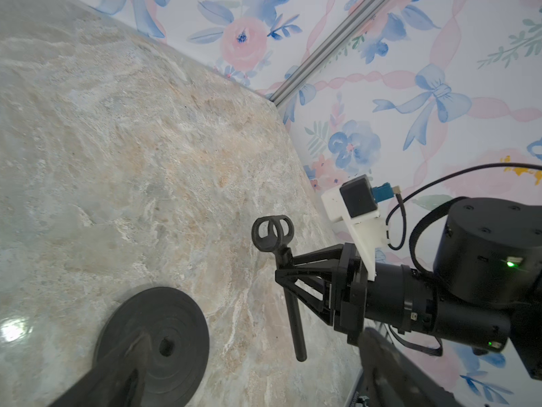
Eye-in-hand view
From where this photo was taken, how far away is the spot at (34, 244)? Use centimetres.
18.6 cm.
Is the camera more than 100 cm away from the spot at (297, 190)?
Nope.
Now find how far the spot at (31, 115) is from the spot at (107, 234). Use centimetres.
14.1 cm.
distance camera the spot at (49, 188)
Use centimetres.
21.0 cm.
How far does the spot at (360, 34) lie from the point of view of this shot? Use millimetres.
659 mm.
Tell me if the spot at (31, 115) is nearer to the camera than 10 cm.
Nope.
